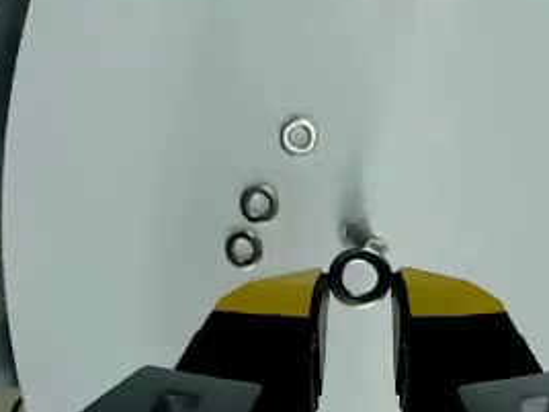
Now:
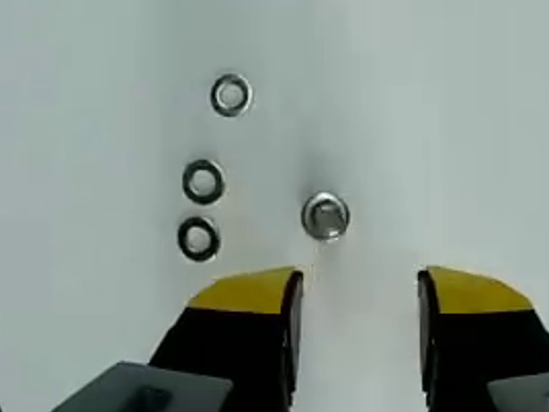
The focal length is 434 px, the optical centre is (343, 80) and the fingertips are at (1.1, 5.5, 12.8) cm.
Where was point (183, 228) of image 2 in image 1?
[231, 239]
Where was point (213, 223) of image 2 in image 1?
[258, 238]
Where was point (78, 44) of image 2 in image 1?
[157, 52]
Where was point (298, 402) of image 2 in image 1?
[323, 407]
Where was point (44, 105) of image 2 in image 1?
[113, 101]
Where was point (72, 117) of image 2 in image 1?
[141, 120]
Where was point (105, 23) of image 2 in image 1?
[187, 39]
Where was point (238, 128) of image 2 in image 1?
[299, 164]
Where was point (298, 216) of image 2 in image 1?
[338, 245]
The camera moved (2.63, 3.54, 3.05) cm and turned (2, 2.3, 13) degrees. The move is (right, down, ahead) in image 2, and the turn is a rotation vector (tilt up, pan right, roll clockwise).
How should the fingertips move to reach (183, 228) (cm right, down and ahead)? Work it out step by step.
Match in image 1: (231, 239)
Lens distortion: too large to triangulate
Depth by eye ≈ 17.2 cm
Right of the camera ≈ -7.0 cm
Down from the camera ≈ 6.5 cm
From the fingertips = (right, down, depth) − fingertips = (-7.0, 6.5, 17.2) − (1.1, 5.5, 12.8) = (-8.1, 1.0, 4.4) cm
Between the fingers? no
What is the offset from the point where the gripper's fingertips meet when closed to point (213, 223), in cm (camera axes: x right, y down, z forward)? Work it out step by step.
Match in image 1: (258, 238)
Lens distortion: too large to triangulate
Depth by eye ≈ 17.4 cm
Right of the camera ≈ -5.6 cm
Down from the camera ≈ 6.2 cm
From the fingertips = (right, down, depth) − fingertips = (-5.6, 6.2, 17.4) − (1.1, 5.5, 12.8) = (-6.7, 0.7, 4.6) cm
Between the fingers? no
